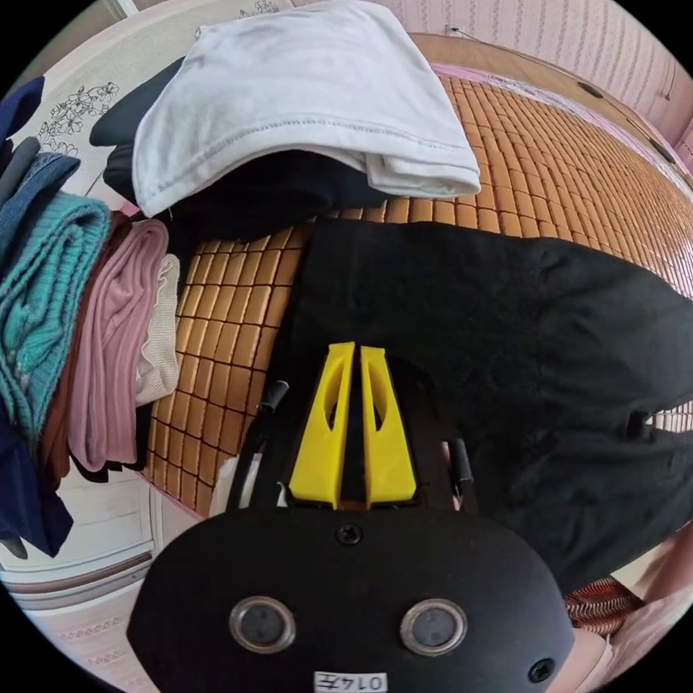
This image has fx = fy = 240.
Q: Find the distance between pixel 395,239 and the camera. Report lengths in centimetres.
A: 21.3 centimetres.
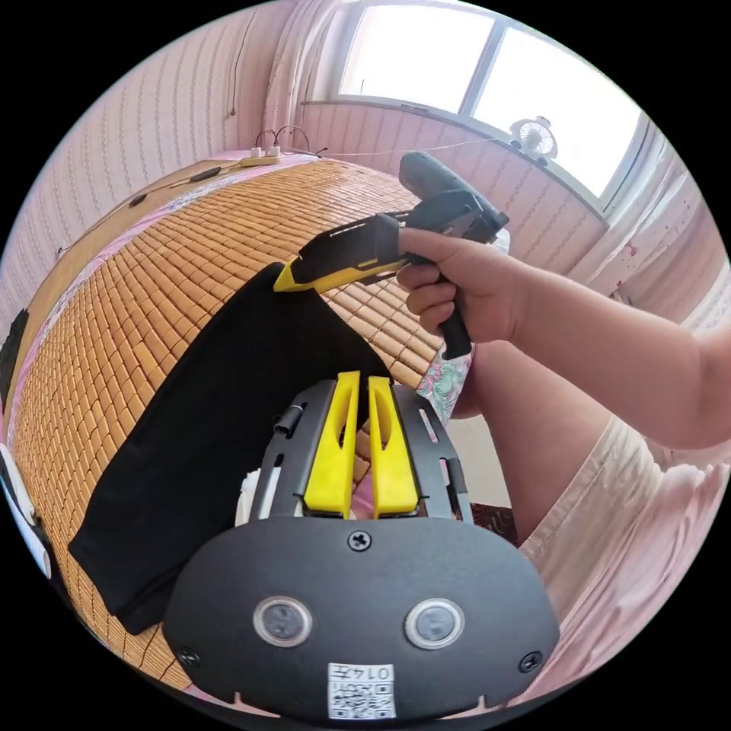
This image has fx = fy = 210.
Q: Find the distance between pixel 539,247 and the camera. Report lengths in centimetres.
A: 92.3 centimetres.
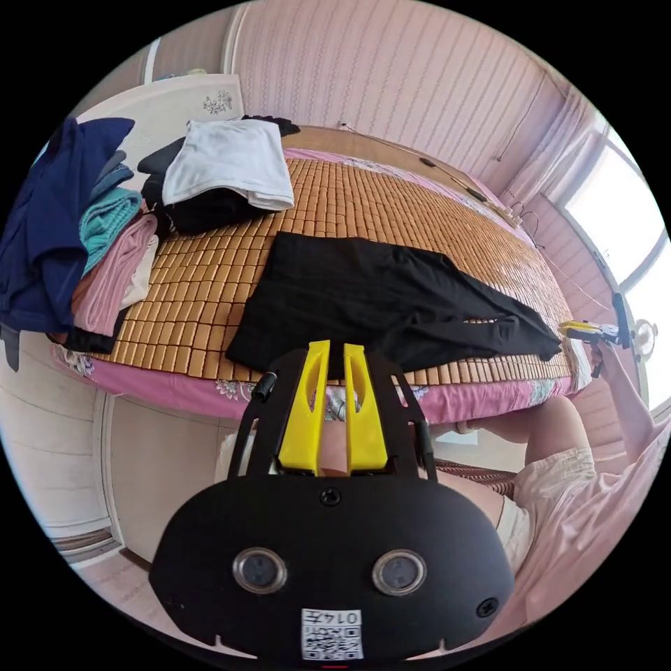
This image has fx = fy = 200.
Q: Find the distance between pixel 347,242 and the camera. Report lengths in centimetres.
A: 39.0 centimetres.
